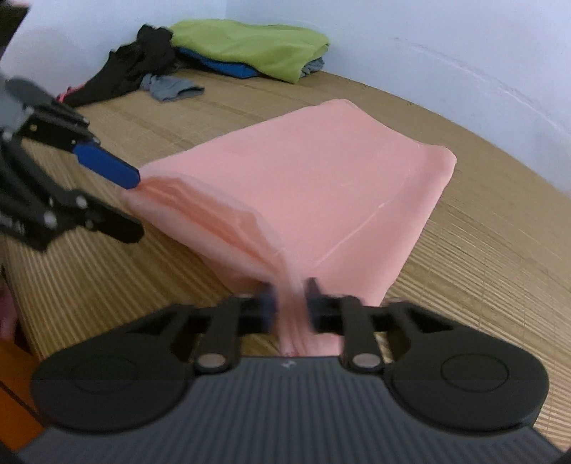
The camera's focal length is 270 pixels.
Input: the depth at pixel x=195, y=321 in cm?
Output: 8.4 cm
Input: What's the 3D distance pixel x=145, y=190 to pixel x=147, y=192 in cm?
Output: 0.4 cm
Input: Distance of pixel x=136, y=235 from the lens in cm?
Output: 17.1 cm
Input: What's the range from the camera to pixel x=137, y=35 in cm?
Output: 48.6 cm
